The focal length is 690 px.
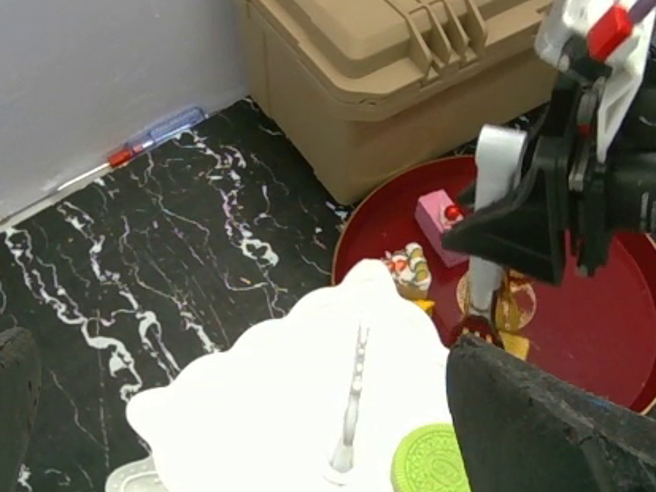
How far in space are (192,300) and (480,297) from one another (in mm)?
257

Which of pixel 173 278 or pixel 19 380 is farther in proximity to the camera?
pixel 173 278

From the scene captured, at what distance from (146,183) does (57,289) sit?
149 mm

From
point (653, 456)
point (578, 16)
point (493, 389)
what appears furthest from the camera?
point (578, 16)

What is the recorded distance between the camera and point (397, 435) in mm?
313

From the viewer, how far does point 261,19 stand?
60.5 cm

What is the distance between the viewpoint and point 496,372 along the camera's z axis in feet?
0.405

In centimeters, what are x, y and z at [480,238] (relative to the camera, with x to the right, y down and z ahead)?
(9.4, -0.4, 44.4)

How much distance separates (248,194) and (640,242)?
37.6 centimetres

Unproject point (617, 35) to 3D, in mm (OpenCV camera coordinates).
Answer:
(126, -92, 317)

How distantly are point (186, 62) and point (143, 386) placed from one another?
34.8 cm

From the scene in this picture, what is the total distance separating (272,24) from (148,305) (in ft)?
0.907

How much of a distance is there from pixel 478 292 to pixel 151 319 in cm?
29.1

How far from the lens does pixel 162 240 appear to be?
0.674m

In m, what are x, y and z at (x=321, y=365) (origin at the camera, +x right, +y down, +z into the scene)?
(-0.004, 0.057, 0.329)

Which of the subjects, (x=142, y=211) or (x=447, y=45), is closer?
(x=447, y=45)

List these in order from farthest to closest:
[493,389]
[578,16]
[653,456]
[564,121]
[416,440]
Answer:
[564,121] → [578,16] → [416,440] → [493,389] → [653,456]

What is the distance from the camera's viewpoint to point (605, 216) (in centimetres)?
38.6

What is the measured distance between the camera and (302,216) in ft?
2.282

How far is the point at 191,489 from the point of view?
28.7 cm

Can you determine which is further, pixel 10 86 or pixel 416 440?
pixel 10 86

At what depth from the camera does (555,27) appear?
1.108ft

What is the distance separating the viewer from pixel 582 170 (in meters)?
0.363
